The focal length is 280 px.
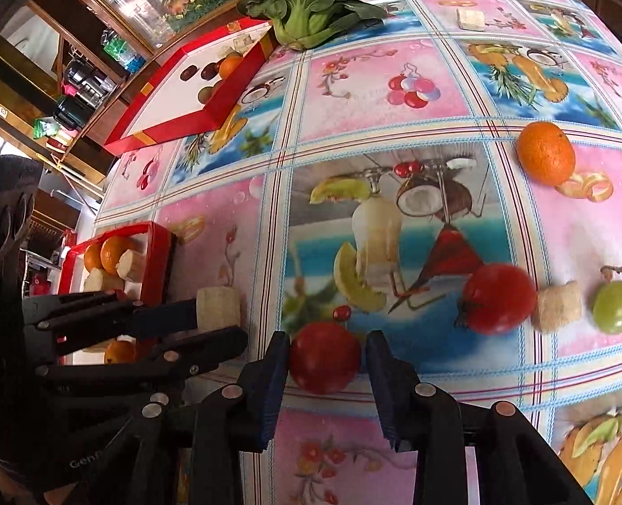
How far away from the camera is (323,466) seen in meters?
0.11

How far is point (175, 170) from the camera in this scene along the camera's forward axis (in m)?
0.25

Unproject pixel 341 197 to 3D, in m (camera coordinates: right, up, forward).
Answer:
(0.018, 0.032, 0.159)

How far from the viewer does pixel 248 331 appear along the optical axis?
154mm

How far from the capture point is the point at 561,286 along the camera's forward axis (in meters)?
0.08

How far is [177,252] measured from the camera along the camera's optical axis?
204 millimetres

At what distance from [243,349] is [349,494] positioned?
0.318 feet

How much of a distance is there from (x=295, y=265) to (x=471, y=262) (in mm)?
95

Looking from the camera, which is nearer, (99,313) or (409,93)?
(99,313)

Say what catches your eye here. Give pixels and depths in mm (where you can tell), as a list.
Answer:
- red tomato (324, 357): 105 mm
- orange (545, 152): 93 mm
- bok choy (310, 6)
- pale cube (470, 18)
- green grape (615, 306)
- large red box (185, 118): 234 mm

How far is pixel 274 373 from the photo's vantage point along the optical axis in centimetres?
9.0

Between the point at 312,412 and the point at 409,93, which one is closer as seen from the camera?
the point at 312,412

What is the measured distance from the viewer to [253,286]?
6.41 inches

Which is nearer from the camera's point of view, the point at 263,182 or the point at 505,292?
the point at 505,292

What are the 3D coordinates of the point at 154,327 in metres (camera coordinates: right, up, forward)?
(-0.089, -0.041, 0.134)

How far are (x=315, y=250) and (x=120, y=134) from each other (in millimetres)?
425

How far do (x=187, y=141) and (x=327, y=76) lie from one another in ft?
0.54

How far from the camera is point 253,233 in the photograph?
0.579 feet
